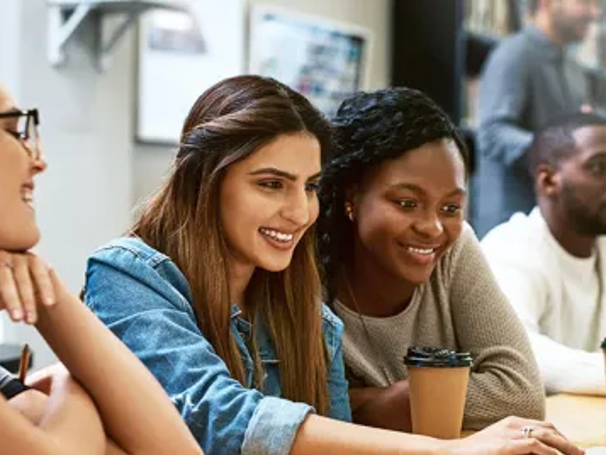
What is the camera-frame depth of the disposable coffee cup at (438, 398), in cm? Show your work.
Edge pixels: (439, 348), (439, 439)
Actual size across the view ≈ 12.3 cm
Size in pixels = 439 - 348 = 91 px
Focal length ≈ 1200 px
Distance from the camera = focal length * actual size / size in pixels = 1200 * 12.3 / 91 = 162.2 cm
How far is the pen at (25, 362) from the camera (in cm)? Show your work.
Edge pixels: (28, 344), (22, 381)
Actual size across the view ≈ 4.9 cm
Size in pixels = sqrt((28 - 22)^2 + (381 - 344)^2) = 37 px
Distance from the camera = focal length * actual size / size in pixels = 1200 * 4.9 / 37 = 158.9 cm
